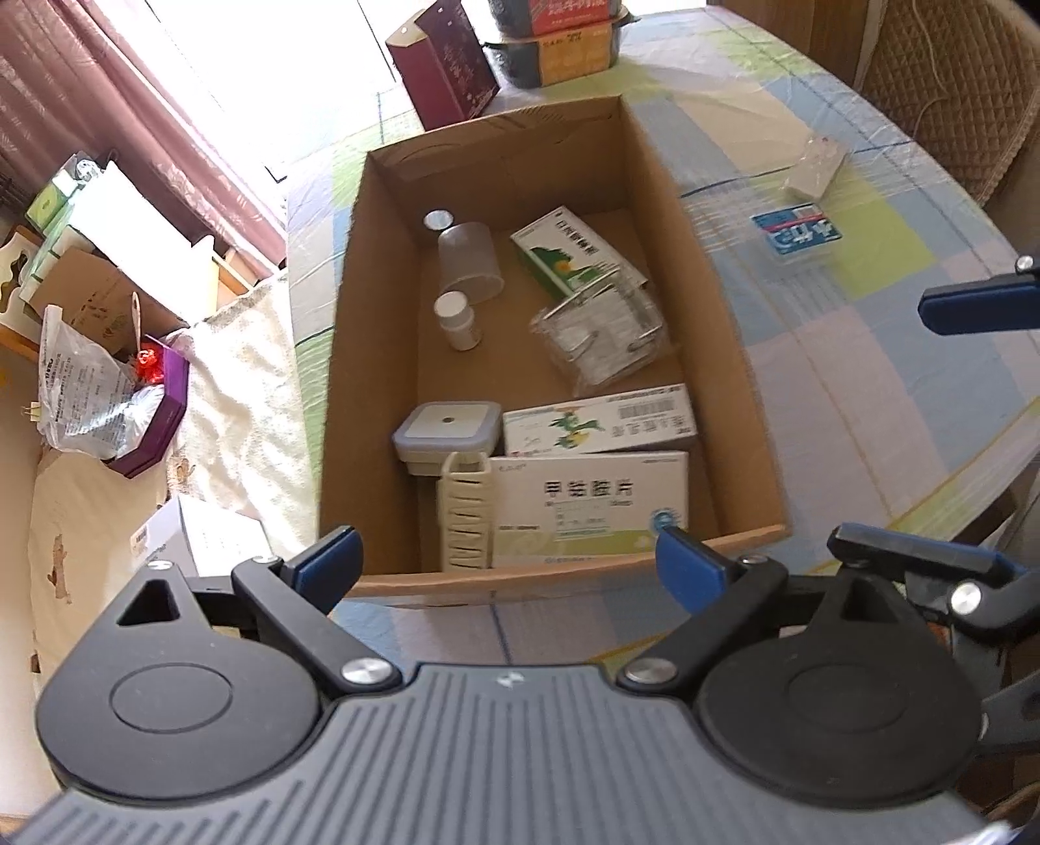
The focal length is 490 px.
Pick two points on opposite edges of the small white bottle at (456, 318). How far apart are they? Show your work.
Physical size ≈ 5.0 cm
Opposite edges: (445, 292), (470, 349)
Apparent size = √((470 − 445)² + (349 − 292)²) = 62 px
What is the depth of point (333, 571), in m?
0.12
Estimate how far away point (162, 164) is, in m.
1.03
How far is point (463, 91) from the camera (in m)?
0.47
